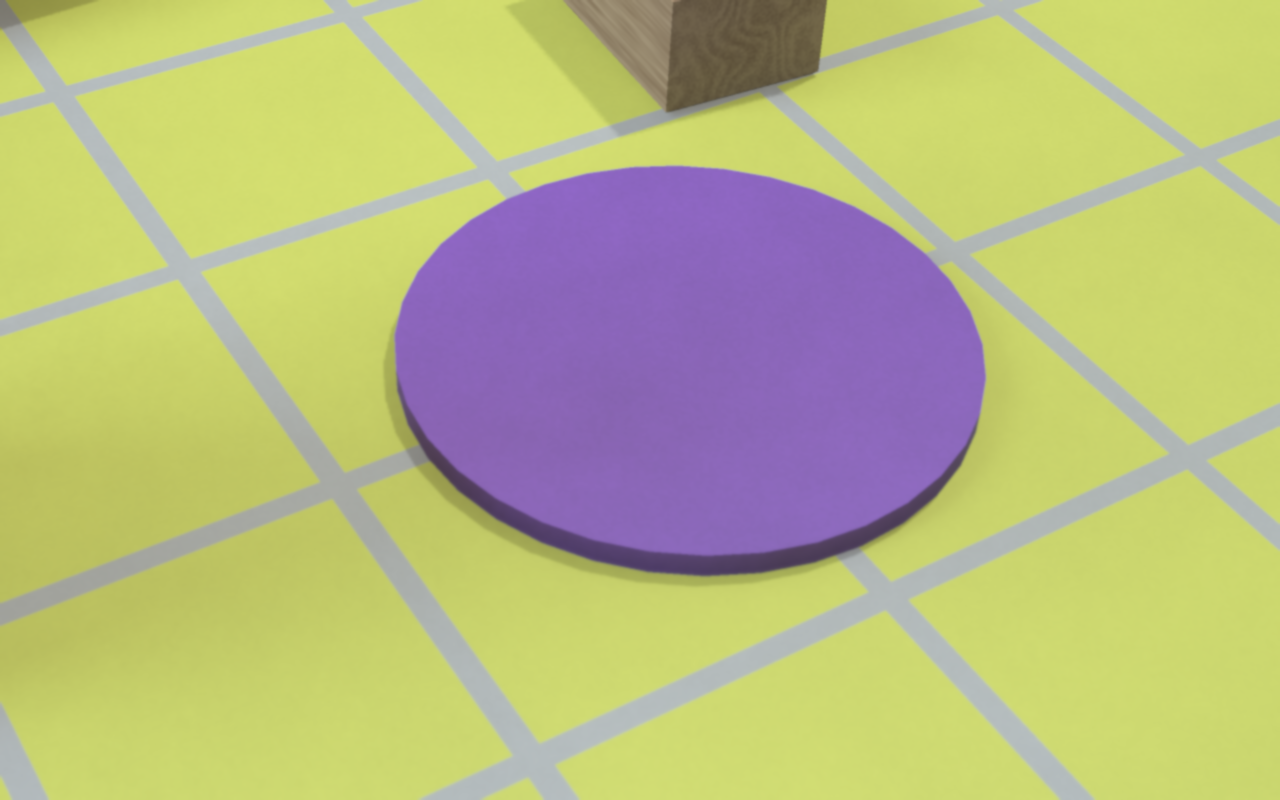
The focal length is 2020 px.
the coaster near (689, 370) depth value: 28.8 cm
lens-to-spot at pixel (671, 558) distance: 26.2 cm
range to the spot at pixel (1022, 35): 36.6 cm
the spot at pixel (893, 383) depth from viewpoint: 28.8 cm
